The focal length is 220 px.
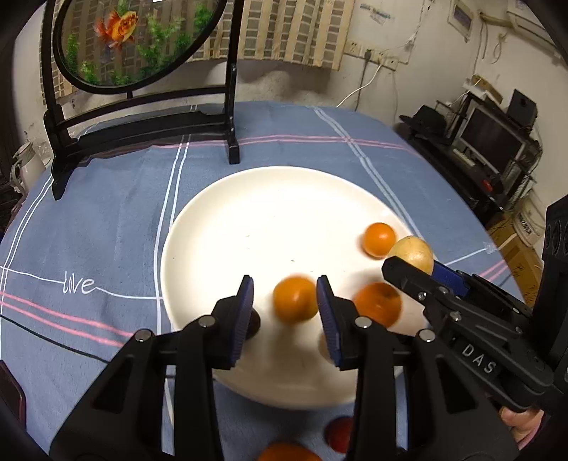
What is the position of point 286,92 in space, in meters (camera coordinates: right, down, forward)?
(0.011, -0.625, 0.897)

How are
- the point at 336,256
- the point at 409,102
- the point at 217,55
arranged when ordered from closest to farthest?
the point at 336,256 < the point at 217,55 < the point at 409,102

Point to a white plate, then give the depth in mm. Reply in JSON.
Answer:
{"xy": [227, 227], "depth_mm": 221}

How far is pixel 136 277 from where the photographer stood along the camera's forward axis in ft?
0.566

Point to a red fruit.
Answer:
(338, 432)

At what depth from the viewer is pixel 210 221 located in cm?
21.2

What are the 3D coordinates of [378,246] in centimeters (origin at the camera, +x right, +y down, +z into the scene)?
(9.7, 2.2, 20.8)

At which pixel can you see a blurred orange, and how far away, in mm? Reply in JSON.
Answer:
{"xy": [295, 300], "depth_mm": 147}

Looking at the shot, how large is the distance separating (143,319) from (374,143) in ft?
1.586

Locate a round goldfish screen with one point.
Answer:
(135, 38)

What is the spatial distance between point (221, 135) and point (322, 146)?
0.190 m

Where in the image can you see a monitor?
(493,141)

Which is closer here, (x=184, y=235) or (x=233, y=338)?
(x=233, y=338)

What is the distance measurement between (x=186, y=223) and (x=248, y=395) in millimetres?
154

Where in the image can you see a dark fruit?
[253, 323]

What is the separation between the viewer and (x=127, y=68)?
20.1 cm

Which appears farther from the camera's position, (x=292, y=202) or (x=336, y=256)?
(x=292, y=202)

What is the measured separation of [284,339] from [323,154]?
0.964 feet

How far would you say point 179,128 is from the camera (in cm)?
30.9

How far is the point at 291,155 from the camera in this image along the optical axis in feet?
1.107

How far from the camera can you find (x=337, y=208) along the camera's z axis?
0.859ft

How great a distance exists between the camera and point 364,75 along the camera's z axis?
0.864 m

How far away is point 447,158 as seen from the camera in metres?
0.820
